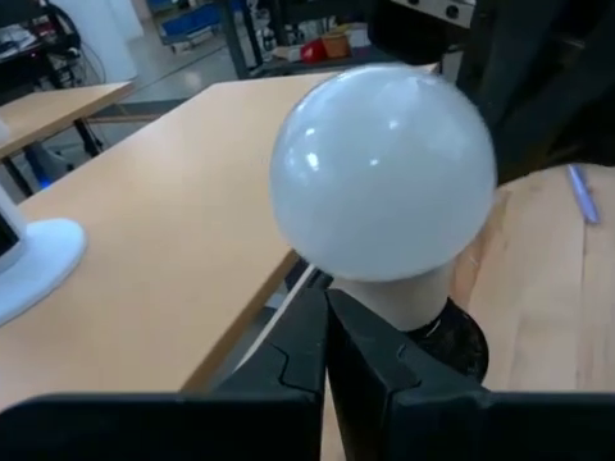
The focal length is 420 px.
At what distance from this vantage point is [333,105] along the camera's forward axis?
0.113 meters

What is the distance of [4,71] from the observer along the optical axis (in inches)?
77.28

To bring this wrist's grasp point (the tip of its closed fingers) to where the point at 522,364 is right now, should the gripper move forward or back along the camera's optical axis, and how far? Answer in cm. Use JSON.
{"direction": "forward", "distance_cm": 24.2}

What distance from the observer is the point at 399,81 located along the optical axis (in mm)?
117

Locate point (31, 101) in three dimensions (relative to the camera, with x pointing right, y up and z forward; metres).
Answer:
(-1.122, 0.524, 1.622)

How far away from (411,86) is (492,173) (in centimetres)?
3.4

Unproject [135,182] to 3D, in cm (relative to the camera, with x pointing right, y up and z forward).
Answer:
(-35.4, 9.9, 83.4)

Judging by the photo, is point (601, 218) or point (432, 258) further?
point (601, 218)

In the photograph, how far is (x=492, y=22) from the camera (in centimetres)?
15.3

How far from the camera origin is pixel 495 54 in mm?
136

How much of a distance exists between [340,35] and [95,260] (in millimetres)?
2353

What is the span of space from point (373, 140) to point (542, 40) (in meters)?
0.072

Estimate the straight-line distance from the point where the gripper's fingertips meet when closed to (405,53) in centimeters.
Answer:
15.0

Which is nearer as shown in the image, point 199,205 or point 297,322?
point 297,322

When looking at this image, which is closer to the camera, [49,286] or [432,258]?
[432,258]

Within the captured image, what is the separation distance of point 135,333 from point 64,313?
0.440ft

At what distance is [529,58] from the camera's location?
131 mm

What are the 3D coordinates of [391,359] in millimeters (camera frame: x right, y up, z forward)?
(14, -21, 68)

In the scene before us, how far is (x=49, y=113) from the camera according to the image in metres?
1.352

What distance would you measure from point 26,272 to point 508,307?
644 mm

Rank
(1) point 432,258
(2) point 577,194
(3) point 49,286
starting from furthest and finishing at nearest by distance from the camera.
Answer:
(3) point 49,286 > (2) point 577,194 > (1) point 432,258

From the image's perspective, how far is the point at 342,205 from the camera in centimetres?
10.8

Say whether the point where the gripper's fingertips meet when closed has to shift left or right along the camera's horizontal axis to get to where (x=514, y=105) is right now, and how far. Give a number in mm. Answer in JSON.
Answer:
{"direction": "right", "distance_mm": 58}

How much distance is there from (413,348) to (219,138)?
2.992ft

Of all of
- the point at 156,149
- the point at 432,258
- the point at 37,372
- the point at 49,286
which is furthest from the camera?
the point at 156,149

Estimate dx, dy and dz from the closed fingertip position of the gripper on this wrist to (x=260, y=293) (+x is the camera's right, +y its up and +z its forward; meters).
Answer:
(-0.060, -0.054, 0.375)

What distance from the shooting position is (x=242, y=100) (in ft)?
3.692
